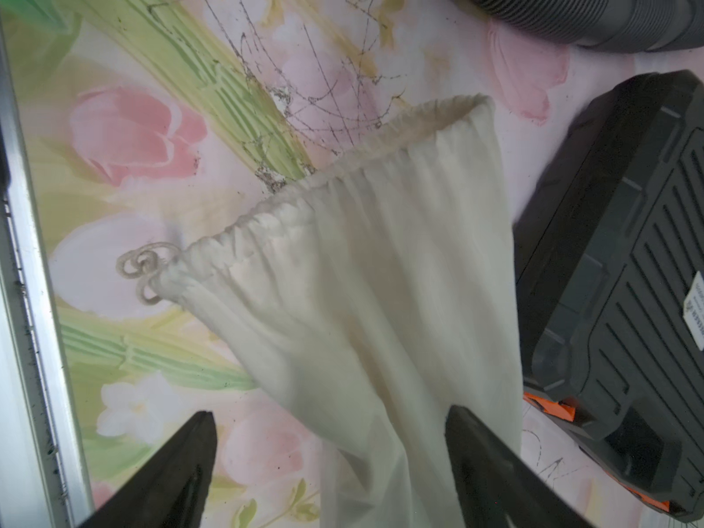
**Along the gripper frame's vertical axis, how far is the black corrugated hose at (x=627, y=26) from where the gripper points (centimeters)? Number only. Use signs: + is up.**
14.1

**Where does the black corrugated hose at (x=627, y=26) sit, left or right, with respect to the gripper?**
right

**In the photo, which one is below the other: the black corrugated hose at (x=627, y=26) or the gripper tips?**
the gripper tips

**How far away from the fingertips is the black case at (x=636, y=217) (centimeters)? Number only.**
26.9

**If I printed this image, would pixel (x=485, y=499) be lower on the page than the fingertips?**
yes

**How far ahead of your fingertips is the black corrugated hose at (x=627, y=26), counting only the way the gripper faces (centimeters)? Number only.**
25.1

